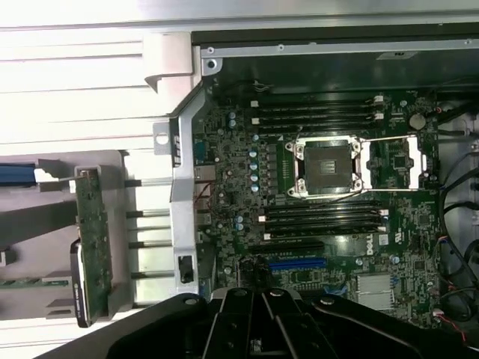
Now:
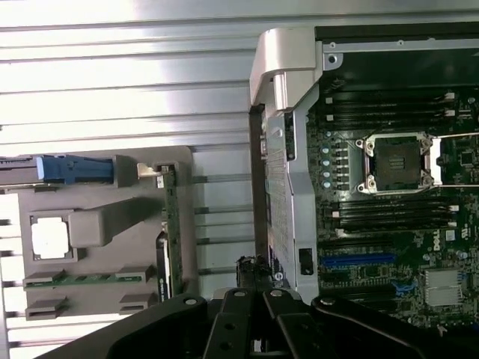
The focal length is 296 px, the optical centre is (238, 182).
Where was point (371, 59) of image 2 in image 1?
[261, 63]
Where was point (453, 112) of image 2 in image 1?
[381, 115]
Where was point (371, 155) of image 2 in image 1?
[301, 158]
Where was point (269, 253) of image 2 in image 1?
hidden
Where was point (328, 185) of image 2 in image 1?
[256, 189]
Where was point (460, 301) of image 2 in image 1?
[393, 305]
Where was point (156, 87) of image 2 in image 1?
[87, 90]
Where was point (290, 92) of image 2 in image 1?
[170, 98]
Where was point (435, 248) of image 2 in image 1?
[369, 253]
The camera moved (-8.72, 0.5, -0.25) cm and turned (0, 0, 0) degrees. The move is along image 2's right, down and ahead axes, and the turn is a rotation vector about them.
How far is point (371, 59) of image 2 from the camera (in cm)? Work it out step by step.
Match in image 1: (261, 63)
Lens distortion: small
With the camera's turn undone = (261, 63) rotated by (0, 0, 0) degrees = (261, 63)
Shift in x = 261 - 371 = -110 px
Pixels from centre = 261 - 238 = 23 px
Depth = (focal length * move right - pixels from centre * move ahead) / shift = (296 * (-8.72) - 23 * (-0.25)) / (-110) = (-2581.12 - (-5.75)) / (-110) = -2575.37 / (-110) = 23.4 cm
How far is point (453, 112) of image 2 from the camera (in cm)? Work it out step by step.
Match in image 1: (381, 115)
Lens distortion: small
With the camera's turn undone = (381, 115) rotated by (0, 0, 0) degrees = (381, 115)
Shift in x = 381 - 453 = -72 px
Pixels from centre = 381 - 238 = 143 px
Depth = (focal length * move right - pixels from centre * move ahead) / shift = (296 * (-8.72) - 143 * (-0.25)) / (-72) = (-2581.12 - (-35.75)) / (-72) = -2545.37 / (-72) = 35.4 cm
